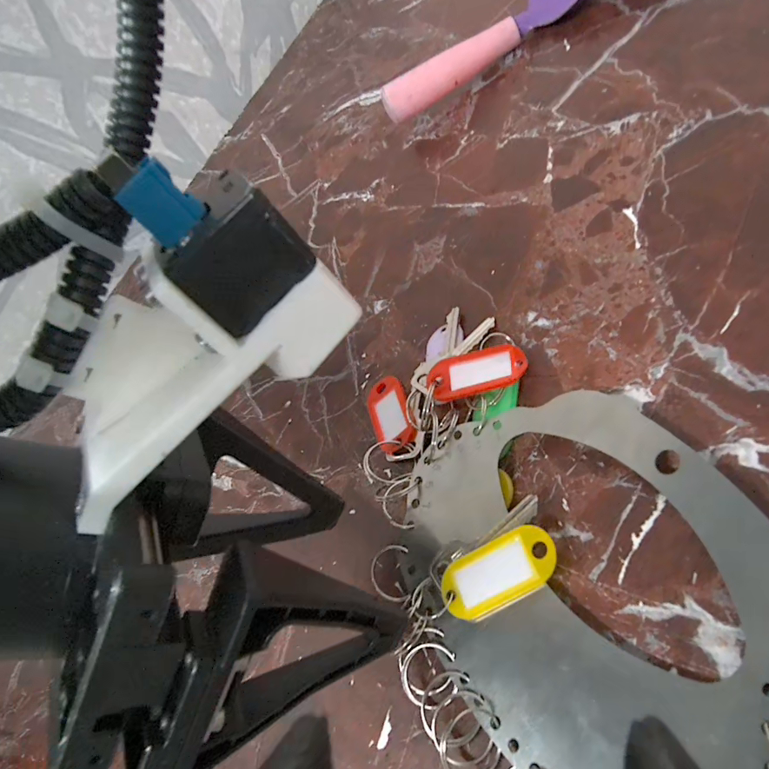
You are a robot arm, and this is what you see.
After a left-right mirror of this image, would the yellow key @ (x=505, y=568) sit in the right or left half?
Answer: left
Scanning the photo from top to bottom, which of the yellow key @ (x=505, y=568) or the tag @ (x=476, y=373) would you reach first?
Answer: the tag
Which of the tag @ (x=476, y=373) or the yellow key @ (x=505, y=568) has the larger y coordinate if y increases upward in the image?
Answer: the tag
Which direction of camera yaw, left or right, would take the yellow key @ (x=505, y=568) farther from the middle of the image?
Answer: left
